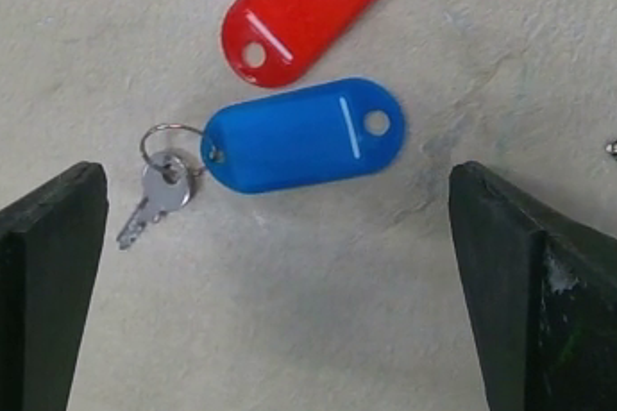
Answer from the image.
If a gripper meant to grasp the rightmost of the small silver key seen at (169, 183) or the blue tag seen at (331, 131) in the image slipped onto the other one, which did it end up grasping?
the small silver key
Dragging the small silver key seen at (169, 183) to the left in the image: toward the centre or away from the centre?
away from the centre
